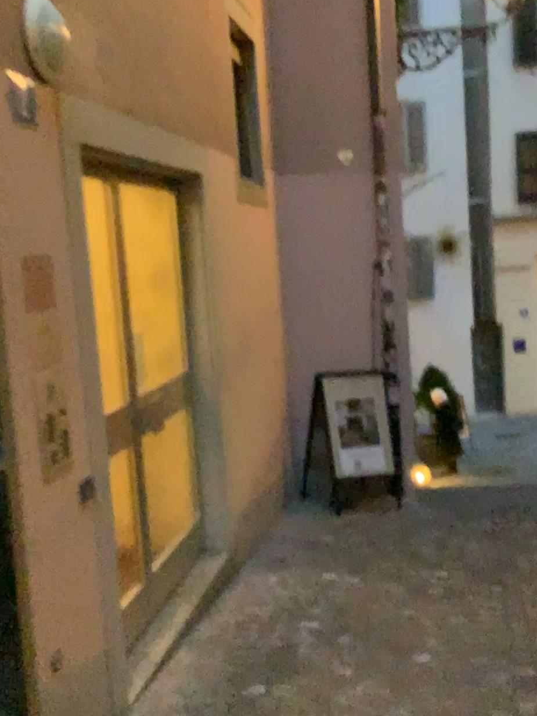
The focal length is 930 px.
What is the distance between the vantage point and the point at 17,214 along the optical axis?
9.77 ft

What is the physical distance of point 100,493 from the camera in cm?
358

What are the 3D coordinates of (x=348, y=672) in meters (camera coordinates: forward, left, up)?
(3.98, -0.34, -1.34)

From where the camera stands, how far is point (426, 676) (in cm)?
388

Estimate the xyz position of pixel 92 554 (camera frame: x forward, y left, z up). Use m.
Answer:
(3.42, 0.65, -0.72)

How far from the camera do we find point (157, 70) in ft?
15.0

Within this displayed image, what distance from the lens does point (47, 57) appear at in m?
3.04

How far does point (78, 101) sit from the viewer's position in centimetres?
352

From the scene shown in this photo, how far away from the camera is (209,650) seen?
171 inches

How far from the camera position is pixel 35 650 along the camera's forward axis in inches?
117

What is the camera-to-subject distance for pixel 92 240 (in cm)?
363

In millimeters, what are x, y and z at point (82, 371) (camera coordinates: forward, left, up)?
(3463, 690, -49)
